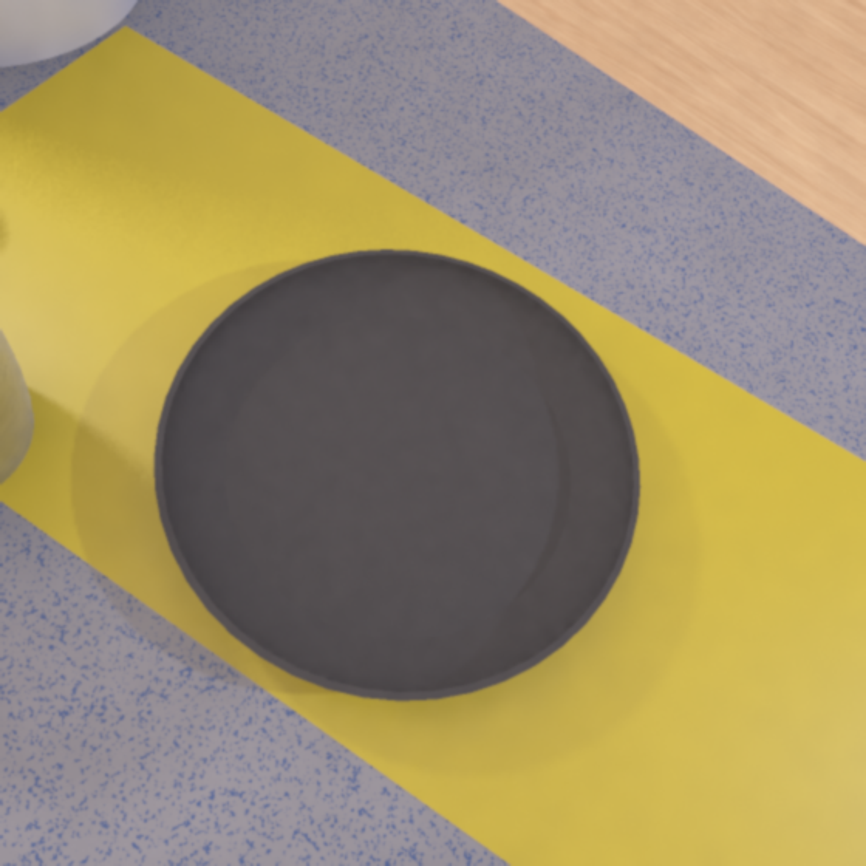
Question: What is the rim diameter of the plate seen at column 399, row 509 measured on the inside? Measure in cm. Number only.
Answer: 20.9

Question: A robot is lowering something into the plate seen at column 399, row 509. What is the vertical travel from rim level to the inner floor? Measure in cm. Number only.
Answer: 2.2

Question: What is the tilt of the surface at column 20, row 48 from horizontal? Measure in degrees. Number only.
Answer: 77

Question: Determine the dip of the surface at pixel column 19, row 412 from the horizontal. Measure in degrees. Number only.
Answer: 81

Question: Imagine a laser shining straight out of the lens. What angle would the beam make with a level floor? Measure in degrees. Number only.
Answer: 64

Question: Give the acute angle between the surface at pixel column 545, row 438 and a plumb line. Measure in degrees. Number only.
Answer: 90

